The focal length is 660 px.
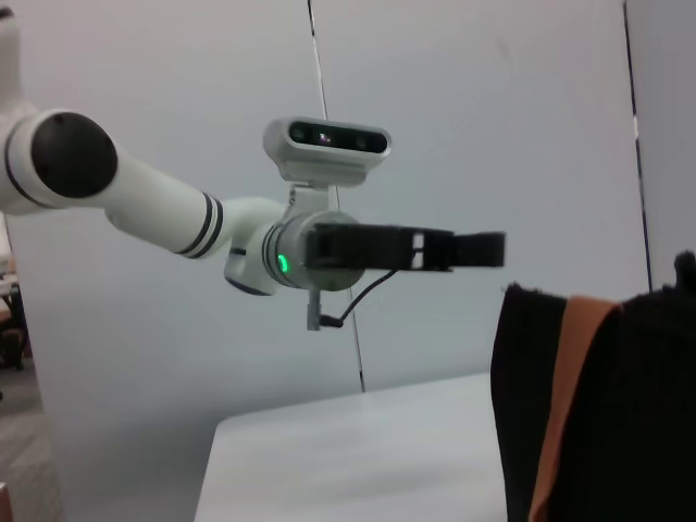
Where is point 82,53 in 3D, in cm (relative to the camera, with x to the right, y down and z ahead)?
(-31.4, -24.0, 76.4)

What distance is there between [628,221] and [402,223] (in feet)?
0.970

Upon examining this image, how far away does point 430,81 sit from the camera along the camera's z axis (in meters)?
0.816

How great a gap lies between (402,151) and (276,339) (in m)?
0.286

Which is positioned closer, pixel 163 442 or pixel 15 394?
pixel 163 442

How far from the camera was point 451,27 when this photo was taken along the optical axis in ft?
2.663

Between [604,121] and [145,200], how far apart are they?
60.3 centimetres

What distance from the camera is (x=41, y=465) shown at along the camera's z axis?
256.3 cm

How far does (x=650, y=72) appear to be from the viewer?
818 millimetres

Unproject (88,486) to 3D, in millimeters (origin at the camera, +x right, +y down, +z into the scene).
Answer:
(-332, 279, 827)

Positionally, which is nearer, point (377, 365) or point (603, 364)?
point (603, 364)

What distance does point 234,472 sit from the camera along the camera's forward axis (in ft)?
2.127

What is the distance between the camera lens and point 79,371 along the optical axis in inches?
31.94

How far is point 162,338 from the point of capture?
817 mm

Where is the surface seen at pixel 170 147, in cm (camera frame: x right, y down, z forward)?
(-22.1, -13.8, 78.9)

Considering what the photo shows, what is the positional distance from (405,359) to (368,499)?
316mm

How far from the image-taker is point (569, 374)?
0.304m

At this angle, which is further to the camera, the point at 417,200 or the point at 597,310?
the point at 417,200

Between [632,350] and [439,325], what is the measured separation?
568 millimetres

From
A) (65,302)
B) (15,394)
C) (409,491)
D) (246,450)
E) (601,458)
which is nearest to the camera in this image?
(601,458)

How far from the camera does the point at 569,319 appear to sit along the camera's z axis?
310mm

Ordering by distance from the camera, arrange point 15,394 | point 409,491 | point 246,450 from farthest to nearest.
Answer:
point 15,394
point 246,450
point 409,491

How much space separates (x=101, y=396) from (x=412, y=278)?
1.355ft
